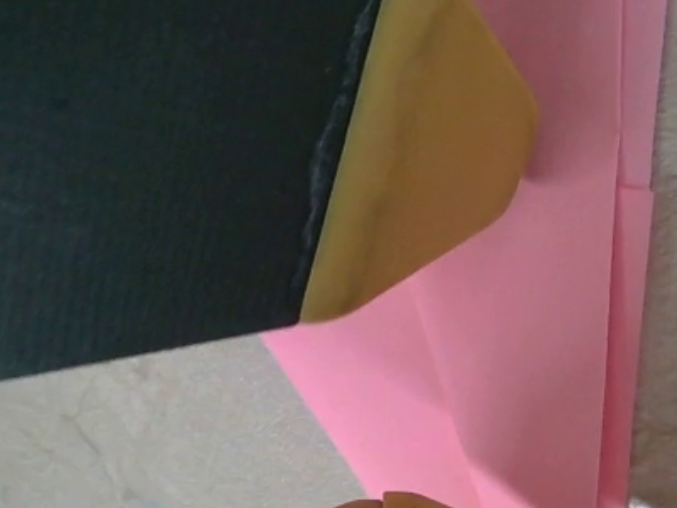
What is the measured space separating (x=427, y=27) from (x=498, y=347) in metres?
0.06

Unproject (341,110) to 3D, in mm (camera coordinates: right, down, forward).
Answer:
(0, -12, 57)

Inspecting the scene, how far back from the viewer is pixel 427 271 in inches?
4.30

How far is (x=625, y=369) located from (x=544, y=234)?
2.2 centimetres

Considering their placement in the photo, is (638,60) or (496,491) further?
(496,491)

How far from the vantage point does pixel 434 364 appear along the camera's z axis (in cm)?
11.2

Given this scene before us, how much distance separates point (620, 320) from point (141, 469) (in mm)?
137

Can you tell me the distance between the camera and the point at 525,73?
9.2cm

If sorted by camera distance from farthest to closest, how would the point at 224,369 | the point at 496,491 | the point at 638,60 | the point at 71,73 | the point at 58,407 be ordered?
the point at 58,407, the point at 224,369, the point at 496,491, the point at 638,60, the point at 71,73

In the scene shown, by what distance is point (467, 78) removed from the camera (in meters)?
0.06

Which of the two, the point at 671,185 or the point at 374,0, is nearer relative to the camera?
the point at 374,0

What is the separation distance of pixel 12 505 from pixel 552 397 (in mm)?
216

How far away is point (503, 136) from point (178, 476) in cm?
13.1

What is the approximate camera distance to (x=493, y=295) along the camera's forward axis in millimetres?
103

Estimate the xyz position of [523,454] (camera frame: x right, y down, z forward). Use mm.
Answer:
(30, 32, 105)

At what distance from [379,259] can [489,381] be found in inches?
1.97

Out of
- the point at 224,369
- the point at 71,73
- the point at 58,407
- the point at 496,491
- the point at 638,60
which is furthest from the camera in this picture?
the point at 58,407

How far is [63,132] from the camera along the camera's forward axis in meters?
0.05

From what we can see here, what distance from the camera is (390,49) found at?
0.06 metres

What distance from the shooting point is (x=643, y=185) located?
0.280ft

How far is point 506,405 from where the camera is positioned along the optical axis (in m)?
0.10

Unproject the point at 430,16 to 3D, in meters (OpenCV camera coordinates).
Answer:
(0.008, -0.020, 0.056)

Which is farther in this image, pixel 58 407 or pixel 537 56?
pixel 58 407
